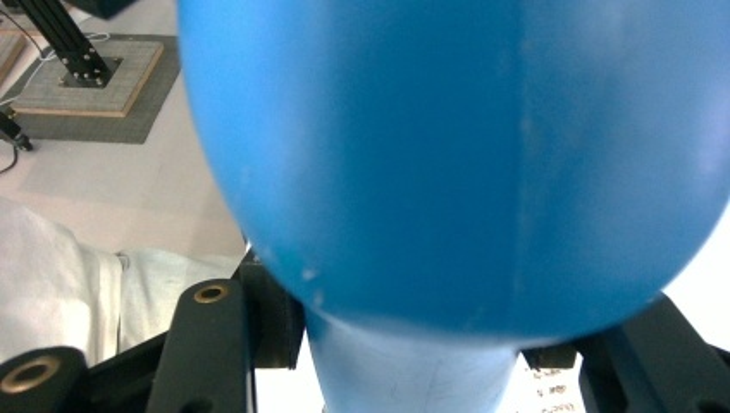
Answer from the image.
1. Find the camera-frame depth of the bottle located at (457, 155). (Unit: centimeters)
4.6 centimeters
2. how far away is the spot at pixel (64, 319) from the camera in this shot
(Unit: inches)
14.1 inches
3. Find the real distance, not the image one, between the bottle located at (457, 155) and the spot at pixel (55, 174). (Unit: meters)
1.540 meters
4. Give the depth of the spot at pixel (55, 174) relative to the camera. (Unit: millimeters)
1204 millimeters
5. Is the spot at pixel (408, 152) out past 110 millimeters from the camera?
no
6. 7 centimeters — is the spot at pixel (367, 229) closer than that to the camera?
yes
